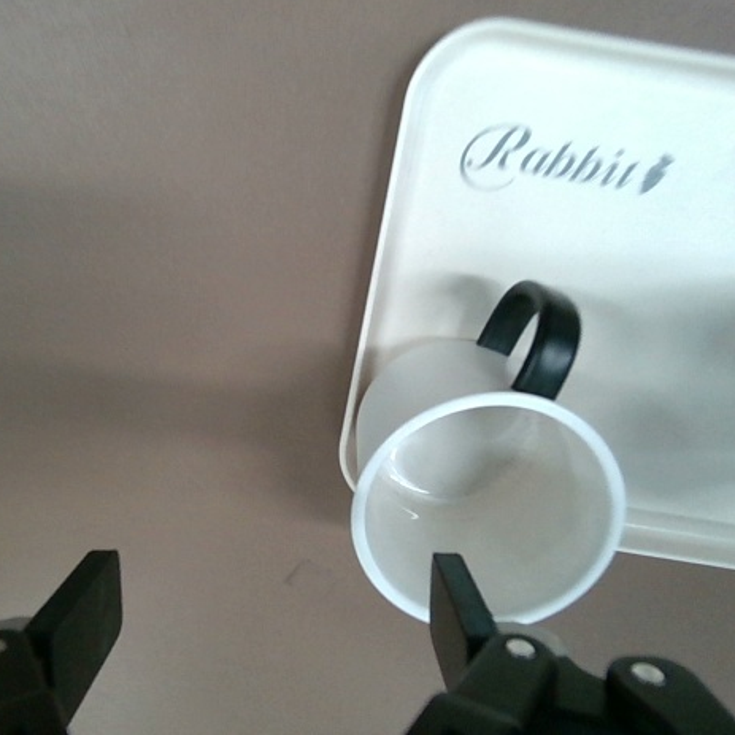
Query: Which way should the camera turn, right or left, for the tray at (631, 175) to leave the frame before whatever is at the centre of the current view does?
Result: left
Query: If this photo were rotated a quarter turn anticlockwise, which part would the black loop handle end up in, top or bottom?
Result: top
Query: If someone said the camera shows the cup on the gripper's right, would you agree or disagree?
Result: agree
Query: In the camera's view, shifting the gripper which way, left or right, would narrow the sideways gap to the black loop handle?
Result: right
